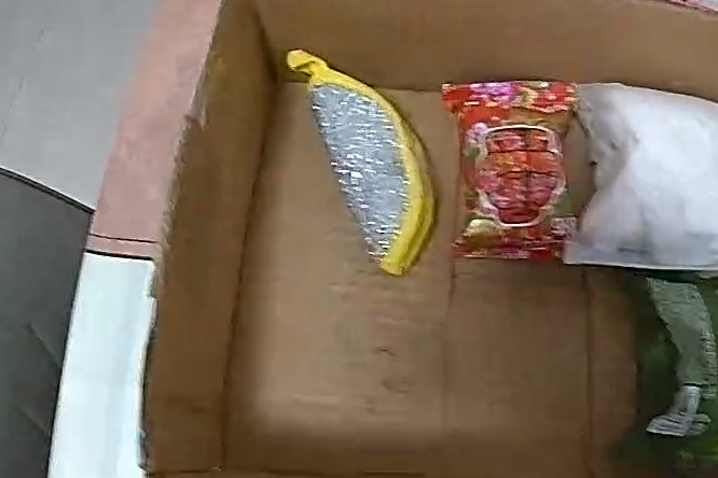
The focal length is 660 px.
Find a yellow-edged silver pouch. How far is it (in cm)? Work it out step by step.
Position in the image: (375, 158)
Edge pixels: (337, 70), (419, 254)
Apparent span = √((419 − 337)² + (254 − 70)²) = 201 px
True span ≈ 11.4 cm
Depth = focal length × true span ÷ apparent span = 660 × 11.4 ÷ 201 = 37.4 cm
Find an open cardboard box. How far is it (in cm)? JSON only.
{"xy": [193, 256], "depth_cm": 29.4}
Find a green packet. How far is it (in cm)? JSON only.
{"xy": [689, 363], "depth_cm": 32.2}
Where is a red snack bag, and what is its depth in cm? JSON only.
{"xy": [509, 170], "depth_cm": 35.5}
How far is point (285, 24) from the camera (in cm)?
34.3
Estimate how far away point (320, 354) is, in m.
0.359
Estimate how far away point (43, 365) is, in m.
0.399
